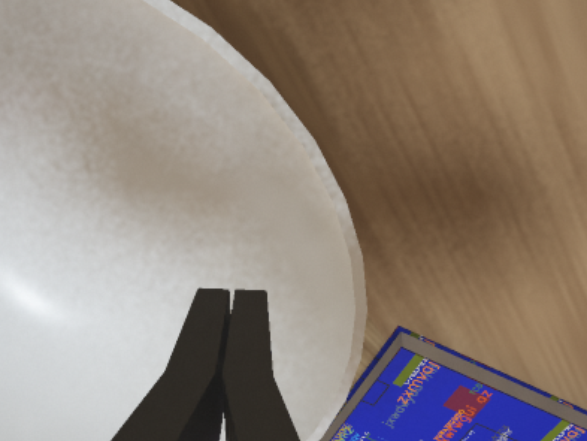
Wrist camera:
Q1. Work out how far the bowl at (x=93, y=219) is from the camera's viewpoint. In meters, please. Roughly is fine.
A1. Approximately 0.20 m

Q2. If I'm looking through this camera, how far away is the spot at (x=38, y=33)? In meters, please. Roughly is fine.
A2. Approximately 0.16 m

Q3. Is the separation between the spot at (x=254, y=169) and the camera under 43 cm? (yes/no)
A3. Yes

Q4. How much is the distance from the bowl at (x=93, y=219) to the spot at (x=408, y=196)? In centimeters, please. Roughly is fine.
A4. Approximately 11 cm

